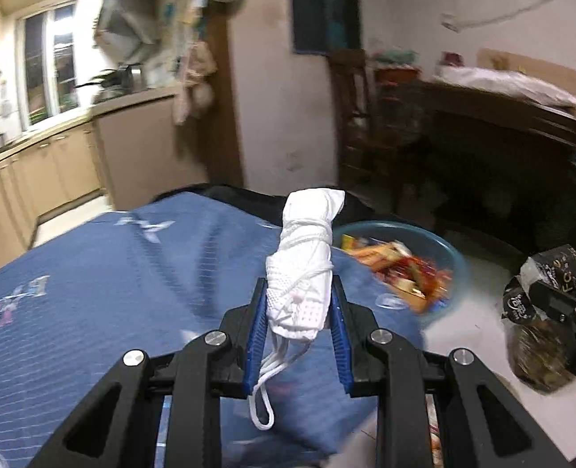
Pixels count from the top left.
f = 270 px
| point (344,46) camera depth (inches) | 58.7 |
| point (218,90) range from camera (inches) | 40.0 |
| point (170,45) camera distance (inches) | 48.8 |
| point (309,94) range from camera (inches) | 51.6 |
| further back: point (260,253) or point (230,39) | point (230,39) |
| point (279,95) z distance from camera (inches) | 46.3 |
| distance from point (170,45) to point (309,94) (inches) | 36.3 |
